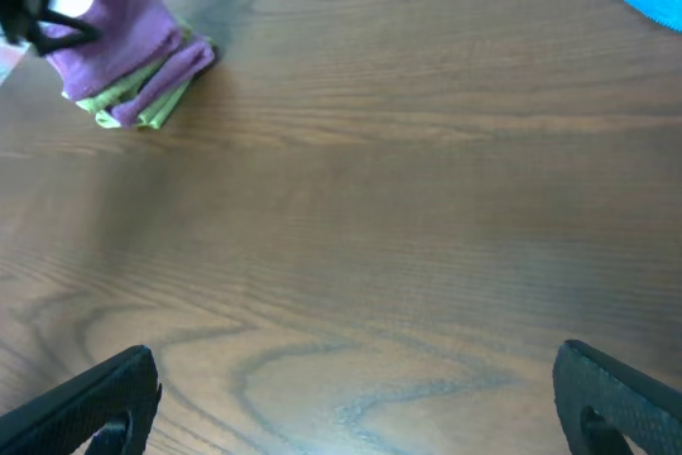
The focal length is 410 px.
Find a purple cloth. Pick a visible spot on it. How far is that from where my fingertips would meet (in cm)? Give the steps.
Where the fingertips would meet: at (346, 376), depth ≈ 9.5 cm
Purple cloth: at (190, 61), depth ≈ 50.8 cm
Forward = object depth - fingertip depth = 50.8 - 9.5 = 41.3 cm
Right of the fingertips ≈ -19.6 cm
Down from the fingertips ≈ -24.0 cm
Straight-line distance = √(forward² + right² + down²) = √(41.3² + (-19.6)² + (-24.0)²) = 51.6 cm
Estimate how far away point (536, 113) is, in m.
0.320
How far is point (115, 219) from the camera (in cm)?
46.7
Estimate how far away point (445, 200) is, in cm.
31.7
